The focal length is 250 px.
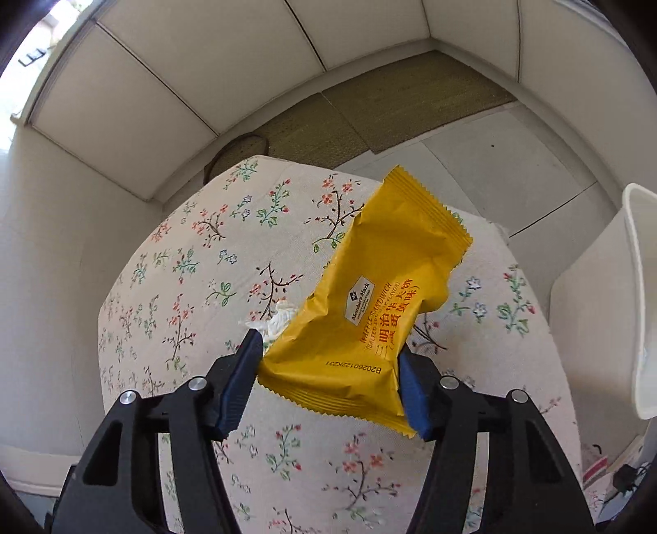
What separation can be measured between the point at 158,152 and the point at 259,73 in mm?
415

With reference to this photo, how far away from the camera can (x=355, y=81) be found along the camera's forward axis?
0.655m

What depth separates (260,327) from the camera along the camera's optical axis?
0.195 meters

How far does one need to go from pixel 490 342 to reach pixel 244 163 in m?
0.304

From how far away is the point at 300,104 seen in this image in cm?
71.0

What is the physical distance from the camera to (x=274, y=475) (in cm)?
15.2

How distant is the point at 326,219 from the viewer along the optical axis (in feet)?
0.691

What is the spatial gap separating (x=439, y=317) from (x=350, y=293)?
82 mm

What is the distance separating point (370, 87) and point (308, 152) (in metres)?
0.312

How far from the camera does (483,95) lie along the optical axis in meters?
0.466

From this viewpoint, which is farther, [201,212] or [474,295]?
[201,212]

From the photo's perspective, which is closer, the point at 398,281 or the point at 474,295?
the point at 398,281

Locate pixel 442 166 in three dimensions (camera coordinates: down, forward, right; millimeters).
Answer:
(-221, 460, 251)

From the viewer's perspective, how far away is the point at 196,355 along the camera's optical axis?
0.212m

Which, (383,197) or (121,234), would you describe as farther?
(121,234)

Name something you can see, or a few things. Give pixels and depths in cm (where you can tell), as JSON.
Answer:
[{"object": "floral tablecloth", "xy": [185, 263], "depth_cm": 25.0}, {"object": "brown mat", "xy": [370, 115], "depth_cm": 58.0}, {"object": "crumpled white tissue", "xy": [279, 318]}, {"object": "yellow snack wrapper", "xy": [370, 304], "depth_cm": 10.5}, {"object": "white bin", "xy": [608, 304]}]

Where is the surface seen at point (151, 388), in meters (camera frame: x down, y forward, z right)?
(0.139, 0.227, -0.205)

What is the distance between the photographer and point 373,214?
0.371 feet
